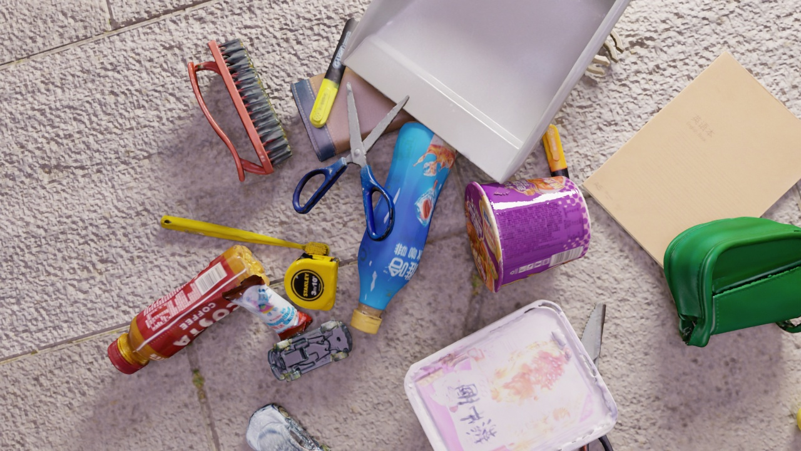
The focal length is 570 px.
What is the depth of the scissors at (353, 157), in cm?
58.0
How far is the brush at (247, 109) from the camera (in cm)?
61.4
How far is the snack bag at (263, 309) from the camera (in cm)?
59.0
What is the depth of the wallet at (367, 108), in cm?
62.3
